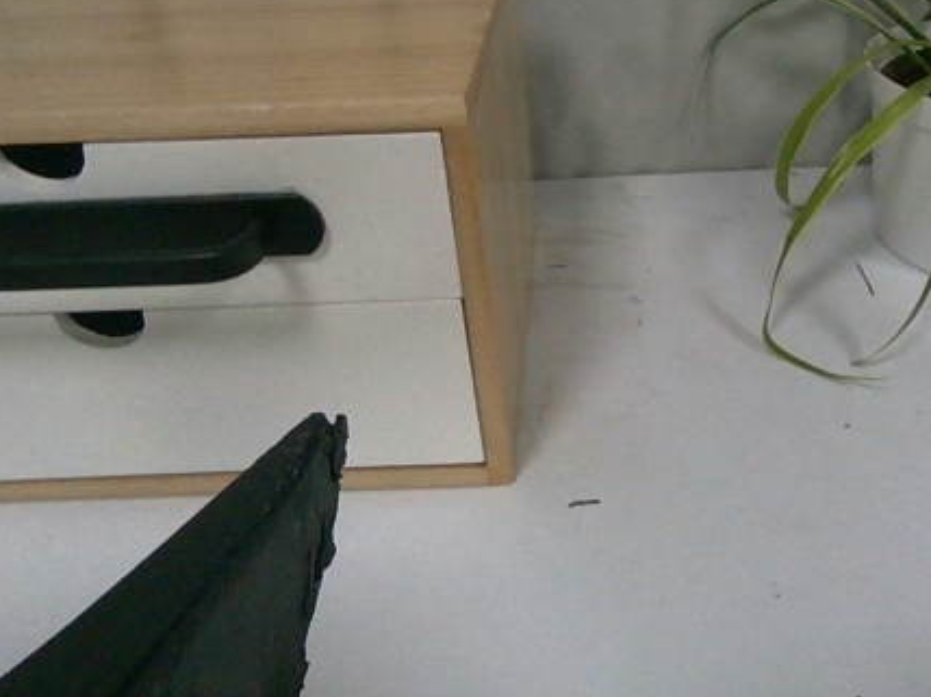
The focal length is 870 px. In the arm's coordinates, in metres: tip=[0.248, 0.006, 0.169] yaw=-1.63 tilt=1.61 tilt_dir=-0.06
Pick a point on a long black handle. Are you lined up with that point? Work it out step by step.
Long black handle: pixel (105, 244)
Spot straight below the gripper: below the image
Offset right in the image ≈ -0.201 m
Offset up in the image ≈ 0.213 m
Image right, in the arm's axes = (cos(yaw), sin(yaw)) = (cos(-1.63), sin(-1.63)) = (-0.059, -0.998)
Image up, in the arm's axes = (-sin(yaw), cos(yaw)) = (0.998, -0.059)
Move = offset right × image right + offset up × image up = -0.201 × (-0.059, -0.998) + 0.213 × (0.998, -0.059) = (0.224, 0.188) m
Target = tip + move = (0.248, 0.006) + (0.224, 0.188) = (0.472, 0.194) m
Distance to move = √(0.224² + 0.188²) = 0.292 m
Lined up (within 0.02 m)? 0.292 ≥ 0.02, so no
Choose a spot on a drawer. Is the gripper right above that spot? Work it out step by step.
Drawer: pixel (1, 398)
Spot straight below the gripper: below the image
Offset right in the image ≈ -0.293 m
Offset up in the image ≈ 0.240 m
Image right, in the arm's axes = (cos(yaw), sin(yaw)) = (cos(-1.63), sin(-1.63)) = (-0.059, -0.998)
Image up, in the arm's axes = (-sin(yaw), cos(yaw)) = (0.998, -0.059)
Move = offset right × image right + offset up × image up = -0.293 × (-0.059, -0.998) + 0.240 × (0.998, -0.059) = (0.257, 0.278) m
Target = tip + move = (0.248, 0.006) + (0.257, 0.278) = (0.505, 0.284) m
Distance to move = √(0.257² + 0.278²) = 0.379 m
Lined up (within 0.02 m)? 0.379 ≥ 0.02, so no
